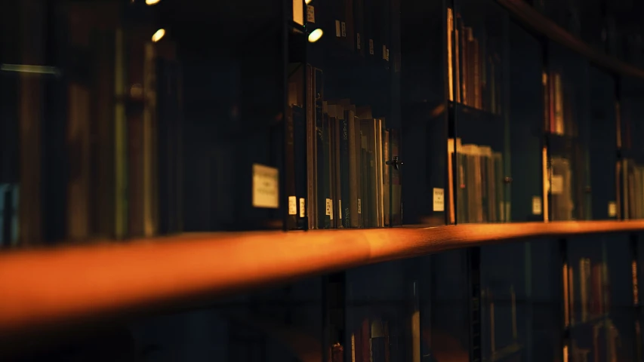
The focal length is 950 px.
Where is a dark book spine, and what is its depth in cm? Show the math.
Position in the image: (300, 164)
Edges: (296, 106), (302, 227)
Span in pixels = sqrt((302 - 296)^2 + (227 - 106)^2) = 121 px
True span ≈ 26.1 cm
Distance from the camera = focal length * true span / span in pixels = 950 * 26.1 / 121 = 204.9 cm
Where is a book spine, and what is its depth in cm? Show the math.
Position in the image: (345, 174)
Edges: (345, 111), (345, 227)
Span in pixels = 227 - 111 = 116 px
True span ≈ 27.6 cm
Distance from the camera = focal length * true span / span in pixels = 950 * 27.6 / 116 = 226.0 cm
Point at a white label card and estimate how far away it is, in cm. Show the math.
Position in the image: (266, 186)
Edges: (263, 165), (268, 207)
Span in pixels = sqrt((268 - 263)^2 + (207 - 165)^2) = 42 px
True span ≈ 8.5 cm
Distance from the camera = focal length * true span / span in pixels = 950 * 8.5 / 42 = 192.3 cm
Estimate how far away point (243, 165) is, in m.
1.844
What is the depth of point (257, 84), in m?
1.917
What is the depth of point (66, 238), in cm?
134.7
